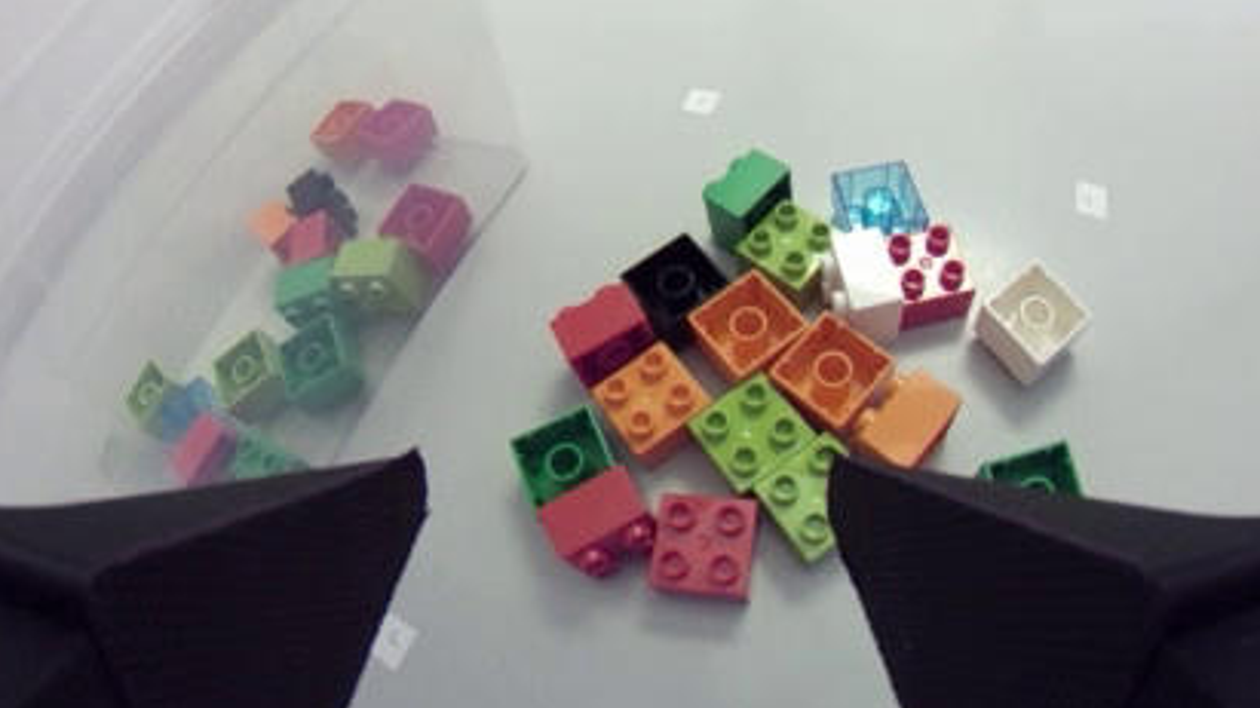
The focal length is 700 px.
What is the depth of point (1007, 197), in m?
0.268
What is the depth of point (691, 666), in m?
0.203
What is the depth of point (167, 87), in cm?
14.7
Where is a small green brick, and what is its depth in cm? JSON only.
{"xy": [752, 188], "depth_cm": 26.2}
